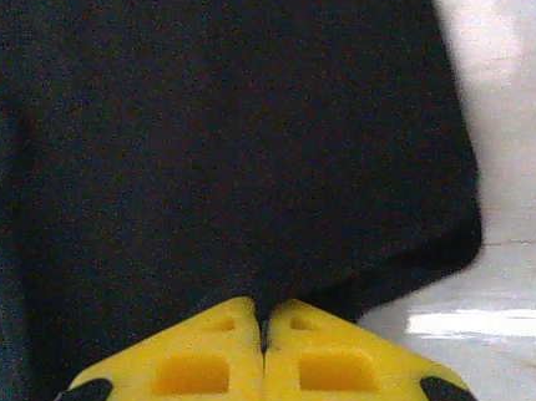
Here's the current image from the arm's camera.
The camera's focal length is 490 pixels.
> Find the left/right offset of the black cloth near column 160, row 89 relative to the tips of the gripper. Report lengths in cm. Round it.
My estimate is 3 cm left.
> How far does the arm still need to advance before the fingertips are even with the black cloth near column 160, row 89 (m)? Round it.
0.08 m or so.
